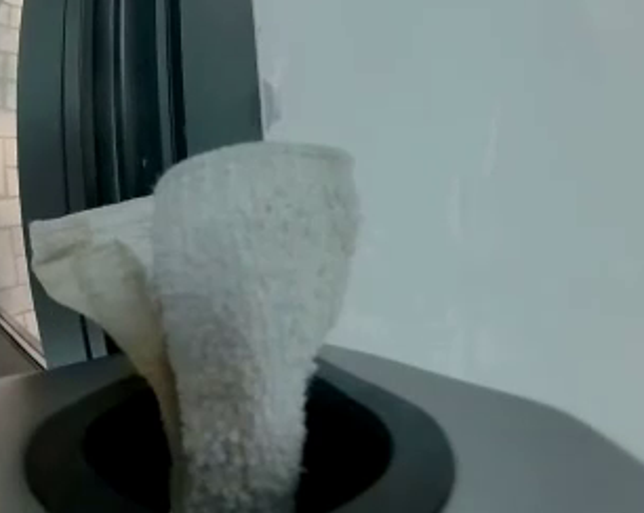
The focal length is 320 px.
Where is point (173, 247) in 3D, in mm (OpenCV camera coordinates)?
(-31, -1, 63)

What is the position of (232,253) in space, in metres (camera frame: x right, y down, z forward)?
(-0.019, 0.000, 0.066)

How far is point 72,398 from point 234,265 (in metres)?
0.050

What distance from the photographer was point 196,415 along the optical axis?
0.223 ft

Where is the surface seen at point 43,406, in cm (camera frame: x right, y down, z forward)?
(-5.9, 3.7, 5.3)

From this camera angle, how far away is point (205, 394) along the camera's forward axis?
6.8 centimetres

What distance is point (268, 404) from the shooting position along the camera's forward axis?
0.070m

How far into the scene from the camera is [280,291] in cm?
7.0

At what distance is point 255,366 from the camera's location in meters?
0.069

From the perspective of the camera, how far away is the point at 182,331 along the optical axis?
2.54 inches

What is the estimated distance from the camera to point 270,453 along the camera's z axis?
0.070m

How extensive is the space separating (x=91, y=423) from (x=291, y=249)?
0.058m

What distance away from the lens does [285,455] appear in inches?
2.84

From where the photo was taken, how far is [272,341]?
70 millimetres
